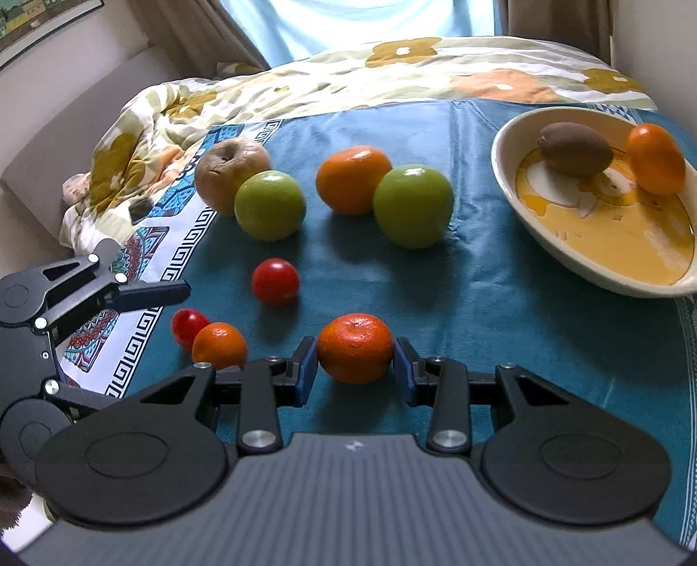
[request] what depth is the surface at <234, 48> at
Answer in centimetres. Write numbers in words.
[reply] one hundred thirty-seven centimetres
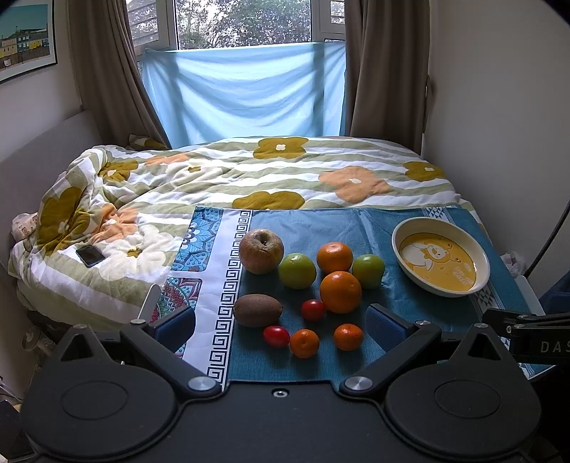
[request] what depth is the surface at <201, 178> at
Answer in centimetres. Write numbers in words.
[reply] one hundred twelve centimetres
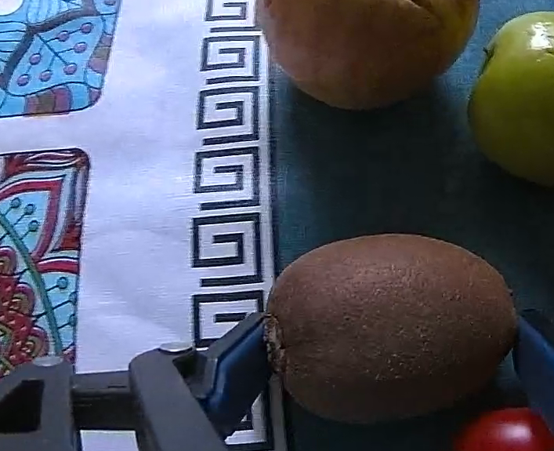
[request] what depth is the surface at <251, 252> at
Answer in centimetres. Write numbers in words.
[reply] eighteen centimetres
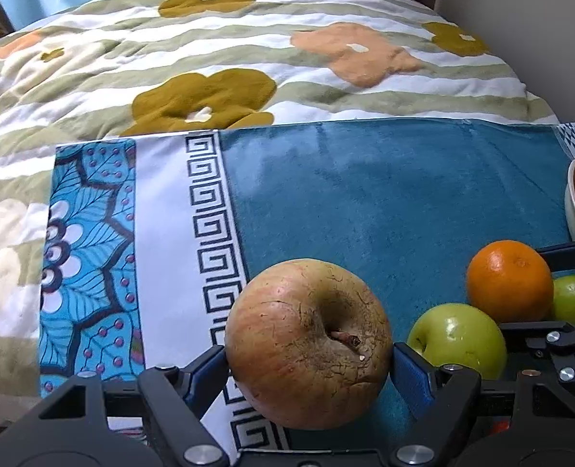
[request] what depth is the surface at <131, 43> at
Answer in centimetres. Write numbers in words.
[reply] seventy-one centimetres
